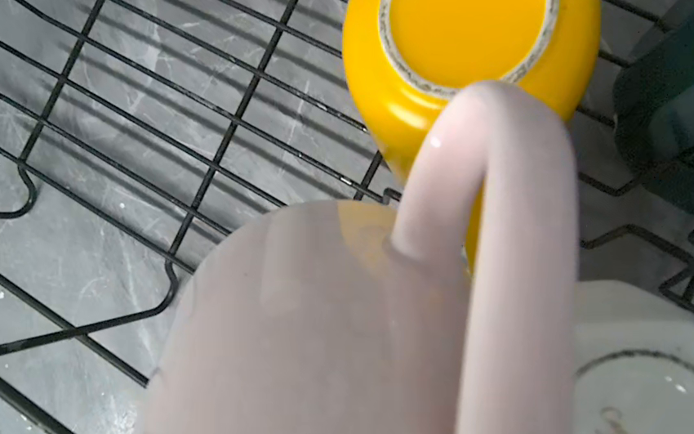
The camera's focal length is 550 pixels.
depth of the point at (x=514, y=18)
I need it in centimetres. It's roughly 16.5cm from the lens.
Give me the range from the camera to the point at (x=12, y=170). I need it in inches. Close to 13.2in.
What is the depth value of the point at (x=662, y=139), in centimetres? The depth is 21.1cm.
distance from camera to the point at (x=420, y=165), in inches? I'd estimate 3.6in.
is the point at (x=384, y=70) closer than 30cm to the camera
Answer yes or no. yes
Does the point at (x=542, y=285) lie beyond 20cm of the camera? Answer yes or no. no
